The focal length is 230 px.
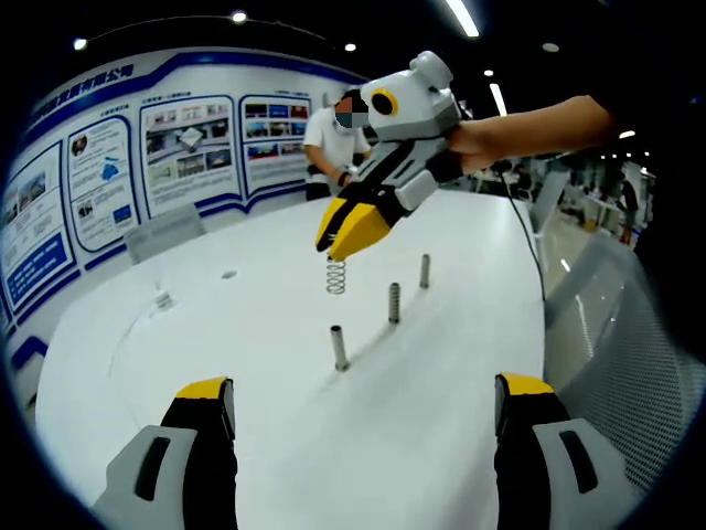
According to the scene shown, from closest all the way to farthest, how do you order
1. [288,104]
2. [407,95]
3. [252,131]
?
1. [407,95]
2. [252,131]
3. [288,104]

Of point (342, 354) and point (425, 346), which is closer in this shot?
point (342, 354)

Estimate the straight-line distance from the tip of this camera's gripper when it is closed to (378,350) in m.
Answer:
0.160

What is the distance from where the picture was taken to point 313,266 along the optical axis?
496 mm

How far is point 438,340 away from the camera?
275mm

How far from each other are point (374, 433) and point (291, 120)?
284.8 centimetres

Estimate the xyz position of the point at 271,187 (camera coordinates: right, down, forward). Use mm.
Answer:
(-947, -901, 2286)

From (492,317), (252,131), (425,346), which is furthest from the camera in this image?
(252,131)

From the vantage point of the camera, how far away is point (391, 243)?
595mm

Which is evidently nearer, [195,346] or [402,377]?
[402,377]

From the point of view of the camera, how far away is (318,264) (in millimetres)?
505

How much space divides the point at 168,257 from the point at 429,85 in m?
0.931

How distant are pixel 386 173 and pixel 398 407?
22.2cm

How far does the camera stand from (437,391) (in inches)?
8.20

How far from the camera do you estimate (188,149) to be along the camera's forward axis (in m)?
1.433

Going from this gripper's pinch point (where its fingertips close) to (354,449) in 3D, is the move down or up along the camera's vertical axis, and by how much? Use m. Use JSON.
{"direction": "down", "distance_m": 0.096}

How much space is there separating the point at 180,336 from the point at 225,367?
0.132m

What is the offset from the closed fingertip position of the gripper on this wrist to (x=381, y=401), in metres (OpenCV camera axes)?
(0.018, 0.070, 0.090)

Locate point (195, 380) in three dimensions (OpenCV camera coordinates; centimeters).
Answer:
(-20.5, 13.7, 21.5)

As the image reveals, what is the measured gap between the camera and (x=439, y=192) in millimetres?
1486

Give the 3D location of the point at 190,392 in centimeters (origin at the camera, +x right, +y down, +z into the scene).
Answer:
(-7.3, 5.3, 7.1)

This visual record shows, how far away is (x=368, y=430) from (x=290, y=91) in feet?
9.788

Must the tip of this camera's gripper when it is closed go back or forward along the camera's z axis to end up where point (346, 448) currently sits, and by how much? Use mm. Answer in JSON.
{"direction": "forward", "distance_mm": 44}

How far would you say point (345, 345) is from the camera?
0.924 ft

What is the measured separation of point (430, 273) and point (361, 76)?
12.578 feet

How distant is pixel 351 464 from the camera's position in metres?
0.146

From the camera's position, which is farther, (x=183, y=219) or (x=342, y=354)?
(x=183, y=219)
